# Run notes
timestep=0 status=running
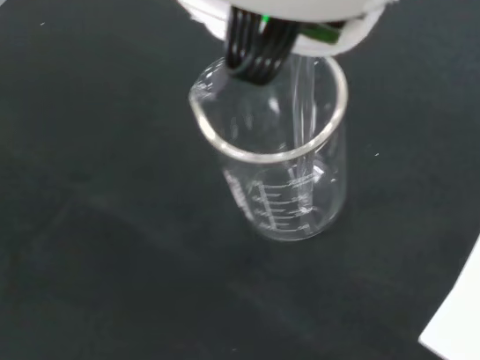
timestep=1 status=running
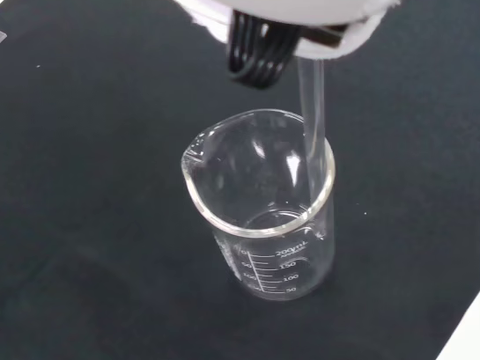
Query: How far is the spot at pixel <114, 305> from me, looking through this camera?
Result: Around 0.33 meters
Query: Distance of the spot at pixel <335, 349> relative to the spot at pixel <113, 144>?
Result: Around 0.21 meters
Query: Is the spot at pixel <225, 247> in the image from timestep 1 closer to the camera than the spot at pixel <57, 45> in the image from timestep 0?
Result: Yes
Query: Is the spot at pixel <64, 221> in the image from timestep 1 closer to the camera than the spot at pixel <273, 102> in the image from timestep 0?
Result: No
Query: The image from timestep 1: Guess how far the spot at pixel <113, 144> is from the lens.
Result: Around 0.40 meters
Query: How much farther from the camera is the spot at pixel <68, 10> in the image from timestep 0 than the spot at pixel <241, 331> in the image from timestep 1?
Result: 0.15 meters
